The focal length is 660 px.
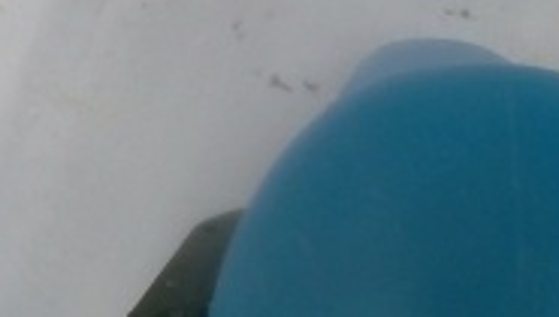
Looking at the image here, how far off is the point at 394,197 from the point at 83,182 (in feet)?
0.58

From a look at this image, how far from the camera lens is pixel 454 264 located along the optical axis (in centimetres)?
6.4

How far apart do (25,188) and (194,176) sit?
58 mm

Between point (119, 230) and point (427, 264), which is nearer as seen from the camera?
point (427, 264)

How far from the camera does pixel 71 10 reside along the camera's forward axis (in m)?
0.22

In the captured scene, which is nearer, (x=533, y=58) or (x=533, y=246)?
(x=533, y=246)

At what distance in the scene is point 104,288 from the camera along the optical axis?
0.24 meters

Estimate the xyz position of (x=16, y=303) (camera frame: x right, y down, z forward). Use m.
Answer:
(-0.092, 0.052, 0.243)

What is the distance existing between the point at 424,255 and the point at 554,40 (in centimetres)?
15.5

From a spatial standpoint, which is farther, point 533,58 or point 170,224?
point 170,224

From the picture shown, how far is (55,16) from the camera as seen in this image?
0.22m

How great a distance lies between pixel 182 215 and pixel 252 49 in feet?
0.20

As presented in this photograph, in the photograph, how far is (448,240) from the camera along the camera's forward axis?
0.07m

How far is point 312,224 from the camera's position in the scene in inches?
2.85

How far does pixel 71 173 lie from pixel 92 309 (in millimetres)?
49

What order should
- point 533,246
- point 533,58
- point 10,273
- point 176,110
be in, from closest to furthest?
point 533,246
point 533,58
point 176,110
point 10,273

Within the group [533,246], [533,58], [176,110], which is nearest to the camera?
[533,246]

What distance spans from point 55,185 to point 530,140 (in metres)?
0.19

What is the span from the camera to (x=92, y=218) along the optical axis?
9.14 inches

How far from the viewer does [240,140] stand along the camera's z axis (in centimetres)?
21.9

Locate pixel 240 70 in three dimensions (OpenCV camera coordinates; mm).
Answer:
(-12, -27, 215)

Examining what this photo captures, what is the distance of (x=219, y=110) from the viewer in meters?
0.22

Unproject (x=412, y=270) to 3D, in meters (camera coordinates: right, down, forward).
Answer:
(0.014, 0.011, 0.065)
